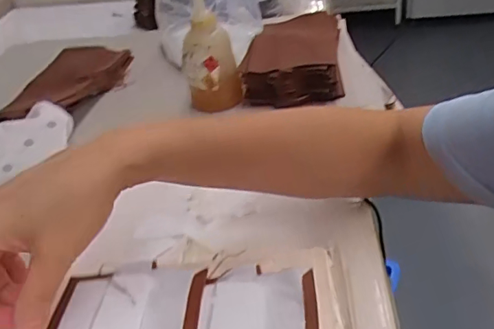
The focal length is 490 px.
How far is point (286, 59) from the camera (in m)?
0.66
